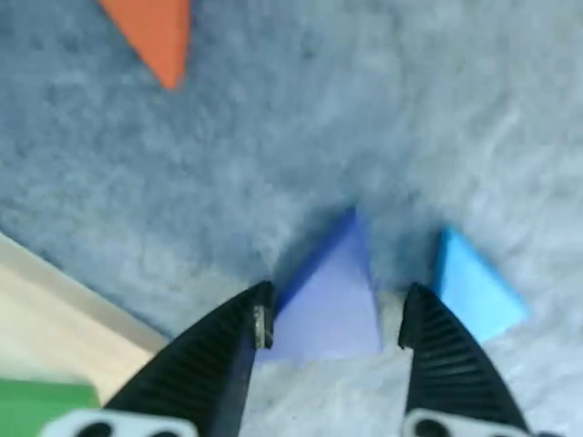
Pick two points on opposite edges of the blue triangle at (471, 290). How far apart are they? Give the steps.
Physical size ≈ 2.9 cm
Edges: (438, 255), (507, 328)
Apparent size = √((507 - 438)² + (328 - 255)²) = 100 px
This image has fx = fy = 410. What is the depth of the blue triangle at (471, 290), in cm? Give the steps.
Distance = focal length × physical size / apparent size = 410 × 2.9 / 100 = 11.9 cm
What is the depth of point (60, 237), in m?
0.120
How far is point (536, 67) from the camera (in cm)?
9.4
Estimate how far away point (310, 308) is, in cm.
11.4
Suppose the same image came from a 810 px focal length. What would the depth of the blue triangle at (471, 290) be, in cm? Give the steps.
Distance = focal length × physical size / apparent size = 810 × 2.9 / 100 = 23.5 cm
